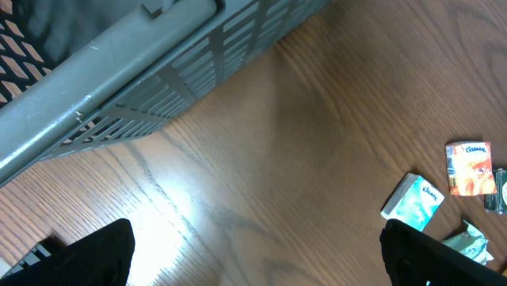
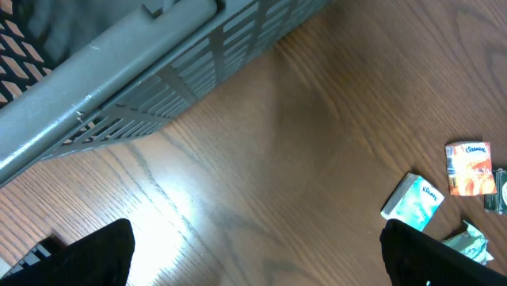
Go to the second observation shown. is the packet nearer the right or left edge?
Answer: Right
